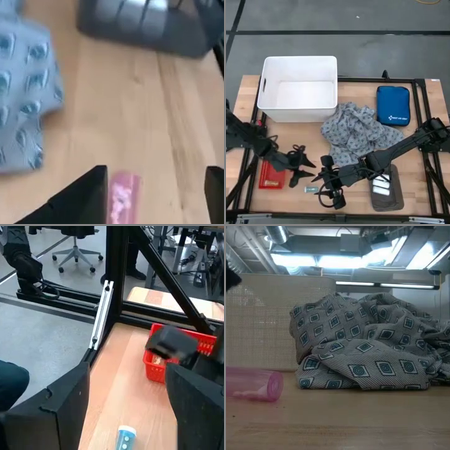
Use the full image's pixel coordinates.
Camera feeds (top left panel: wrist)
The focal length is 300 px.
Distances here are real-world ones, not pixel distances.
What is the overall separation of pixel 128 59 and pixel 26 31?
0.127m

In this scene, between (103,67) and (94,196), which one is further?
(103,67)

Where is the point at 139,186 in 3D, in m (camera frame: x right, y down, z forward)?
(0.021, 0.056, 0.223)

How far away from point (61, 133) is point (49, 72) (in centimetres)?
5.0

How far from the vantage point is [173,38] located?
34.2 centimetres

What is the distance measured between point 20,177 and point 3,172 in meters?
0.012

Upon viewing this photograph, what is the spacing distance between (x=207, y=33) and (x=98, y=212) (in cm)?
30.4

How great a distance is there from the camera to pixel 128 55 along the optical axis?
34.0 cm

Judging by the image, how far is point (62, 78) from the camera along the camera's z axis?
0.949 feet

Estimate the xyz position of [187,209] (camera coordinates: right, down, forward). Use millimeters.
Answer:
(59, 76, 228)

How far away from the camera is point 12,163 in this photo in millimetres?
205

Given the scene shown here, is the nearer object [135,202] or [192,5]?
[135,202]

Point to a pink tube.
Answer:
[122,218]

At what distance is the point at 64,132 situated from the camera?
9.74 inches

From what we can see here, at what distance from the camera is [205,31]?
0.339m

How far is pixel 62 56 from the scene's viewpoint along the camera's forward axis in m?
0.310

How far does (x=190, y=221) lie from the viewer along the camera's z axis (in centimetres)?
22.1

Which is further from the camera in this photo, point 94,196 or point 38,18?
point 38,18
